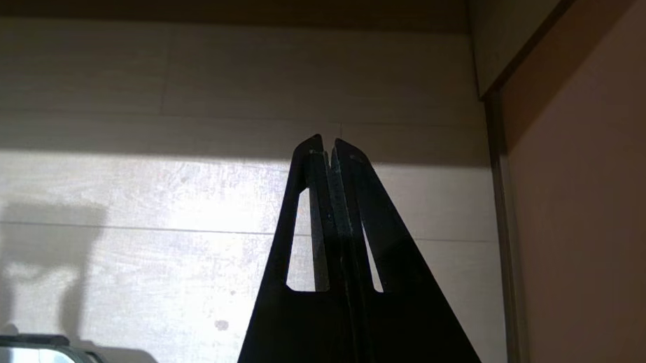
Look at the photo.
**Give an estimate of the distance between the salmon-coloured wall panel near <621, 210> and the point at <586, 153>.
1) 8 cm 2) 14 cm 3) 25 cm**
1

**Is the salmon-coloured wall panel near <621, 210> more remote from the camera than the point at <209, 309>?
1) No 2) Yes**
1

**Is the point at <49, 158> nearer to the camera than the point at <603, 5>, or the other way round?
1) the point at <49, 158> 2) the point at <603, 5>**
2

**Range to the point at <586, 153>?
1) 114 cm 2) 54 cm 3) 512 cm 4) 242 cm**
2

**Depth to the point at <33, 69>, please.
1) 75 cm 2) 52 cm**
1

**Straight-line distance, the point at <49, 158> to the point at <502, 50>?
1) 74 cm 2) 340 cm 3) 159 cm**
1

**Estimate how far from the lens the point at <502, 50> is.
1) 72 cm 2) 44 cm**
1

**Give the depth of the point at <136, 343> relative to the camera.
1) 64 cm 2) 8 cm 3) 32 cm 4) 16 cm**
1

